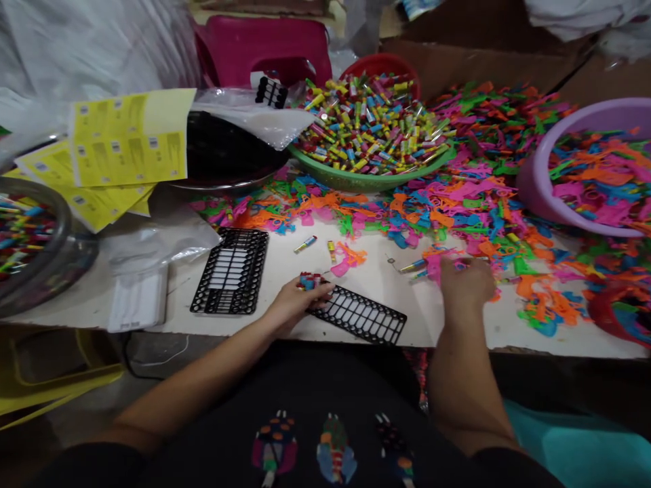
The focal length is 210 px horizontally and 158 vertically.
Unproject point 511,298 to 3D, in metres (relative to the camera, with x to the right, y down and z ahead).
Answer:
(0.376, 0.145, 0.432)

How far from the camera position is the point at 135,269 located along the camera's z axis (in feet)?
1.226

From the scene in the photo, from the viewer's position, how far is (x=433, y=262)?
41.8 centimetres

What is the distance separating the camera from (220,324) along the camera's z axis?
1.198 ft

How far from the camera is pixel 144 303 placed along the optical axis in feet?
1.145

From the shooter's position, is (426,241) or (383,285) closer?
(383,285)

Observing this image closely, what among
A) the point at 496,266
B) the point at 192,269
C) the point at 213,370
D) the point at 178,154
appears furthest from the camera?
the point at 496,266

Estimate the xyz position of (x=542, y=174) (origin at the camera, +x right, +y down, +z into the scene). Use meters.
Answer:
(0.407, -0.172, 0.401)

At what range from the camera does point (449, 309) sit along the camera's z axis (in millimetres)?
305

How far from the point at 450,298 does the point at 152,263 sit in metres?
0.496

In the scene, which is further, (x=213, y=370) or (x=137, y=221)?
(x=137, y=221)

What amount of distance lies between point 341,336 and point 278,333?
4.96 inches

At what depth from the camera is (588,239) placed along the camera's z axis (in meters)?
0.510

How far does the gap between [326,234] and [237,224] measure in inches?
7.47

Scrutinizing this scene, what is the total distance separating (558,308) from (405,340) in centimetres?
32.4

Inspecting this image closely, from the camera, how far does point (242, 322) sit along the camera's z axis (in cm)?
37.1

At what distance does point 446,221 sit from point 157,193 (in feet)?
2.129

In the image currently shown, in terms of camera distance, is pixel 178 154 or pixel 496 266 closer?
pixel 178 154

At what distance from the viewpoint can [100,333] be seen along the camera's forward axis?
860 mm

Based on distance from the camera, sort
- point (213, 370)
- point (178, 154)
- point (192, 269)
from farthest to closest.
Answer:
1. point (192, 269)
2. point (178, 154)
3. point (213, 370)

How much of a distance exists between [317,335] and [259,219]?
1.038 feet

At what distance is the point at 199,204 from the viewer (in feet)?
1.502

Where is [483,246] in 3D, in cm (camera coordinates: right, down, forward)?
(33.8, 0.5, 45.6)
